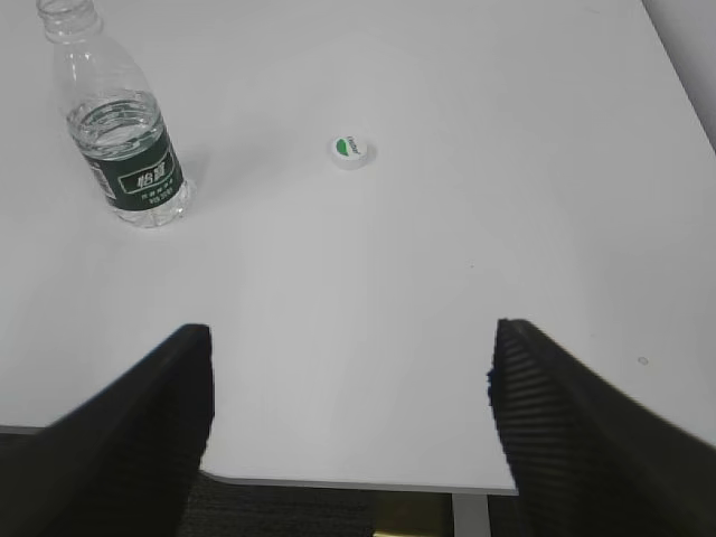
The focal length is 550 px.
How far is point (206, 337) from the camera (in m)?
0.116
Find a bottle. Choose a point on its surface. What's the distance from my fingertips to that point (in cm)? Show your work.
Where the fingertips would meet: pixel (355, 363), depth ≈ 12.1 cm
Bottle: pixel (118, 128), depth ≈ 35.3 cm
Forward = object depth − fingertip depth = 35.3 − 12.1 = 23.2 cm
Right of the fingertips ≈ -15.4 cm
Down from the fingertips ≈ -10.2 cm
Distance = √(forward² + right² + down²) = √(23.2² + (-15.4)² + (-10.2)²) = 29.7 cm
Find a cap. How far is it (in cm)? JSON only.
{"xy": [350, 150], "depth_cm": 45.9}
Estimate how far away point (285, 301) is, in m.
0.387
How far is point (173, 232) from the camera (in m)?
0.421
